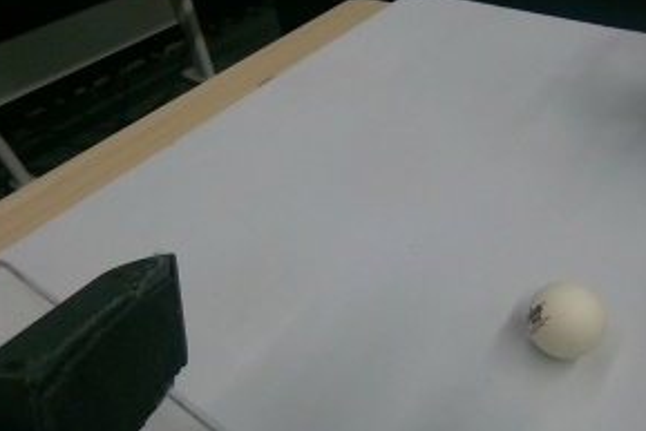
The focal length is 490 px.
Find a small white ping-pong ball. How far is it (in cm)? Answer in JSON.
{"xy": [566, 322], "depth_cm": 23.9}
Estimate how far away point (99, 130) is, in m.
1.731
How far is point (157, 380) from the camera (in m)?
0.076
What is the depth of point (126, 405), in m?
0.069
